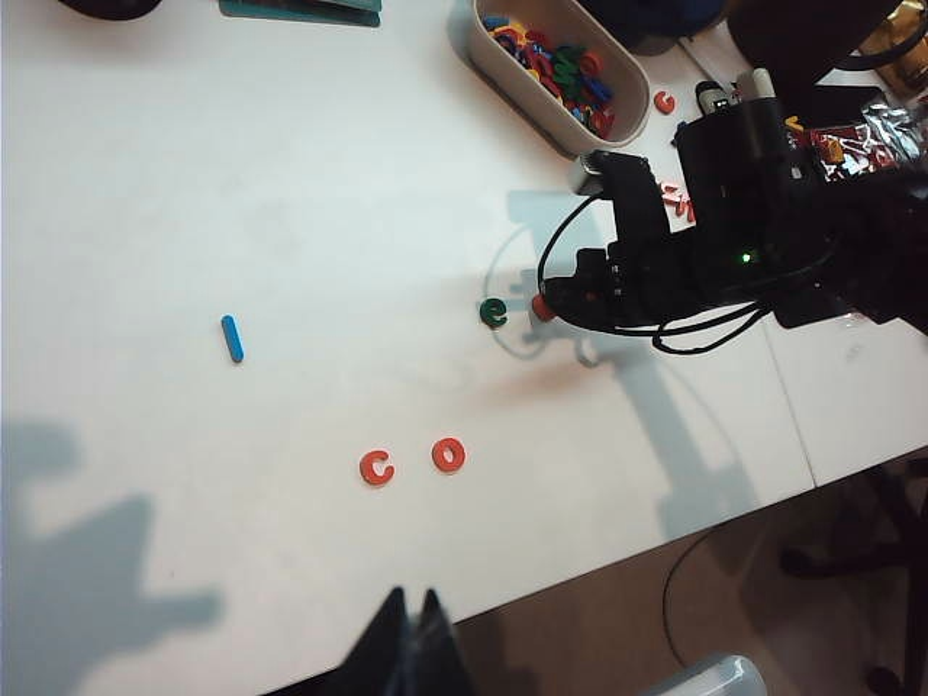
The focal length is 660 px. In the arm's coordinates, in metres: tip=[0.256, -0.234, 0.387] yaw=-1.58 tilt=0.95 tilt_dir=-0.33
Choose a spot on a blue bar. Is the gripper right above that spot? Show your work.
Blue bar: at (229, 338)
Going straight down, the gripper lands at: (215, 605)
Gap right in the image ≈ -0.019 m (measured parallel to the ground, though from here the point appears right of the landing spot)
Gap up in the image ≈ 0.164 m
Image right, in the arm's axes = (cos(yaw), sin(yaw)) = (cos(-1.58), sin(-1.58)) = (-0.009, -1.000)
Image up, in the arm's axes = (-sin(yaw), cos(yaw)) = (1.000, -0.009)
Move = gap right · image right + gap up · image up = -0.019 · (-0.009, -1.000) + 0.164 · (1.000, -0.009) = (0.164, 0.018) m
Goal = tip + move = (0.256, -0.234) + (0.164, 0.018) = (0.420, -0.216) m
Length of the move = √(0.164² + 0.018²) = 0.165 m
Lined up (within 0.02 m)? 0.165 ≥ 0.02, so no
